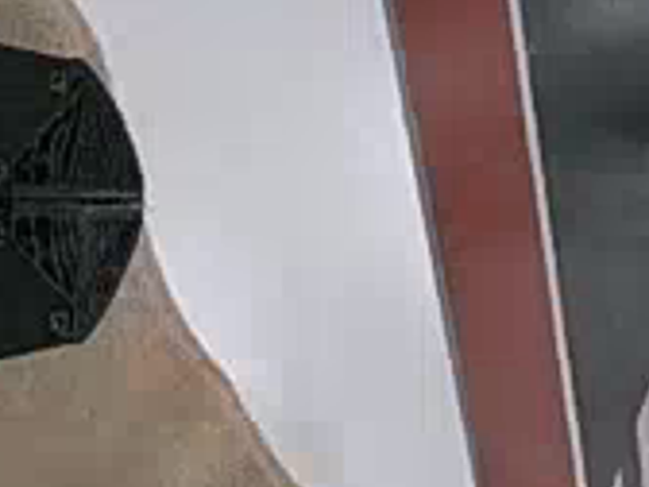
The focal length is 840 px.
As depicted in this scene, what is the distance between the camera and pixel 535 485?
10.214 feet

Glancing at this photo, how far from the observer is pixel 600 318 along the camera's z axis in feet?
12.422

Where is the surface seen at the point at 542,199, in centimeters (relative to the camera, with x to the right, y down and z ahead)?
(85.2, -17.3, 317.6)

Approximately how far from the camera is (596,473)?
3.681 metres

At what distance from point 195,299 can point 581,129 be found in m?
3.506

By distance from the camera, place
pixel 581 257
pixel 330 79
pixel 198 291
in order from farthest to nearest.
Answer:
1. pixel 581 257
2. pixel 330 79
3. pixel 198 291

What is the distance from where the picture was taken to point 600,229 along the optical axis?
3820 mm

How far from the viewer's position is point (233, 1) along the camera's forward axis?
393mm

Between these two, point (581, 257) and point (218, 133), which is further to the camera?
point (581, 257)

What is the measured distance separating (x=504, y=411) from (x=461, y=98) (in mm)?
1105

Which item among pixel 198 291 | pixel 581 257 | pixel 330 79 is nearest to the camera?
pixel 198 291

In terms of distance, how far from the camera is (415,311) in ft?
1.722

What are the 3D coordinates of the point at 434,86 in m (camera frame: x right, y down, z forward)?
(0.334, -0.469, 2.466)

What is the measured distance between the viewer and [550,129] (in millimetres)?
3259

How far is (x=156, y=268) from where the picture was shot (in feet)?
1.164

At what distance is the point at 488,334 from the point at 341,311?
2407mm

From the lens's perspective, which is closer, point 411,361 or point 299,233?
point 299,233

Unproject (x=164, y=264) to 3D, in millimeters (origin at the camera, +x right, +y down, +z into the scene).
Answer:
(-65, 8, 358)

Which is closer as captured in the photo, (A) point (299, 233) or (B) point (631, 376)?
(A) point (299, 233)

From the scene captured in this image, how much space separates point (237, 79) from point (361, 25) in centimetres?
11.1

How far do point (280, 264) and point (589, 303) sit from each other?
3.447 metres

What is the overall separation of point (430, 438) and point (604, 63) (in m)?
3.800

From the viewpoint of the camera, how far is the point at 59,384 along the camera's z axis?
1.049 feet
